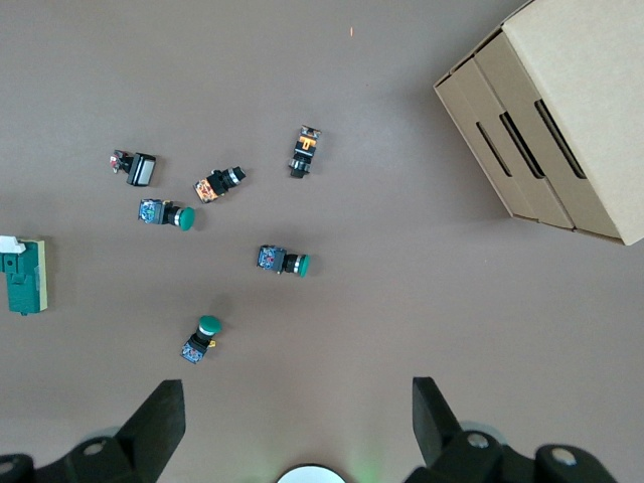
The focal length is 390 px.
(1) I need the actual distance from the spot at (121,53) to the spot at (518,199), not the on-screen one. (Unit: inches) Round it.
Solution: around 25 inches
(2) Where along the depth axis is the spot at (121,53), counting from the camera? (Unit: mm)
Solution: around 590 millimeters
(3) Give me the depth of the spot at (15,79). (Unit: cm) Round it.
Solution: around 60 centimeters
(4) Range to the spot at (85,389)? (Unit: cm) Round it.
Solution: around 69 centimeters
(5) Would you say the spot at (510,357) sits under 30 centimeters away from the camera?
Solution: nope
